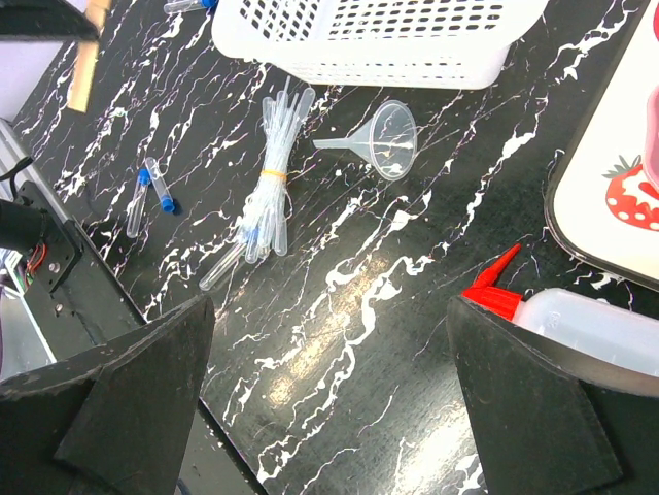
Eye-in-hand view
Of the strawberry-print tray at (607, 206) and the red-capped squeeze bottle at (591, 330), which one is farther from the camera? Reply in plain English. In terms of distance to the camera, between the red-capped squeeze bottle at (591, 330) and the strawberry-print tray at (607, 206) the larger belongs to the strawberry-print tray.
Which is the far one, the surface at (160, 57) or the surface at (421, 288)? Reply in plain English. Of the surface at (160, 57) and the surface at (421, 288), the one farther from the camera is the surface at (160, 57).
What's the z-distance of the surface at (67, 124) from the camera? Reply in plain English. The camera is separated from the surface at (67, 124) by 60.9 cm.
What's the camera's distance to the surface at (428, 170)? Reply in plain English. The estimated depth of the surface at (428, 170) from the camera is 34.7 cm.
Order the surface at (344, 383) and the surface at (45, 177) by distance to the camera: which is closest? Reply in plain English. In the comparison between the surface at (344, 383) and the surface at (45, 177), the closer to the camera is the surface at (344, 383).
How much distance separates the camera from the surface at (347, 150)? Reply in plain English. From where the picture was taken, the surface at (347, 150) is about 38.7 cm away.
